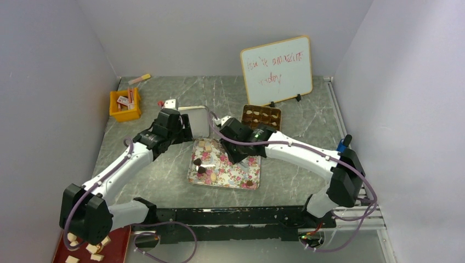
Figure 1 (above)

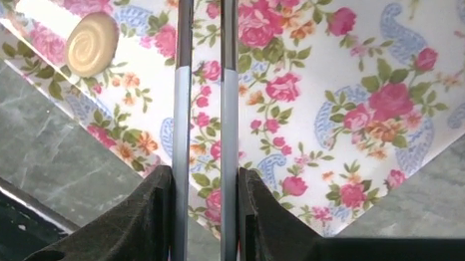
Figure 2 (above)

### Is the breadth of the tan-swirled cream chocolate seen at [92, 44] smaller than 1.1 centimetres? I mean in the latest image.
no

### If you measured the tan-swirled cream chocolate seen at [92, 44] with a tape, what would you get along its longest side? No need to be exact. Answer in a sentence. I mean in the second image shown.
At full length, the tan-swirled cream chocolate seen at [92, 44] measures close to 4 centimetres.

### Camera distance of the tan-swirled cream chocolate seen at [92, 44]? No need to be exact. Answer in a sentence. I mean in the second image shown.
Relative to the camera, the tan-swirled cream chocolate seen at [92, 44] sits at a depth of 24 centimetres.

